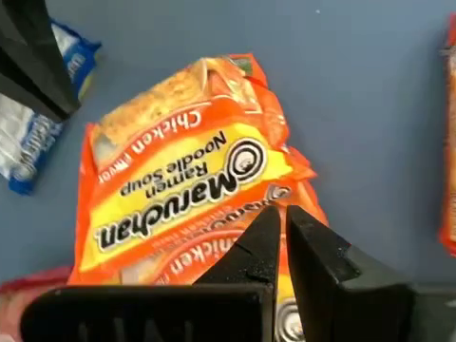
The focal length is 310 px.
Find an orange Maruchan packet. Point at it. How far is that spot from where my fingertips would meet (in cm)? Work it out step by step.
Where the fingertips would meet: pixel (289, 223), depth ≈ 10.9 cm
Orange Maruchan packet: pixel (189, 161), depth ≈ 16.5 cm
Forward = object depth - fingertip depth = 16.5 - 10.9 = 5.6 cm
Right of the fingertips ≈ -4.7 cm
Down from the fingertips ≈ -2.3 cm
Distance = √(forward² + right² + down²) = √(5.6² + (-4.7)² + (-2.3)²) = 7.7 cm
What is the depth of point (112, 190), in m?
0.175
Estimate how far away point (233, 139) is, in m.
0.156
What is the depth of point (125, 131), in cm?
19.0
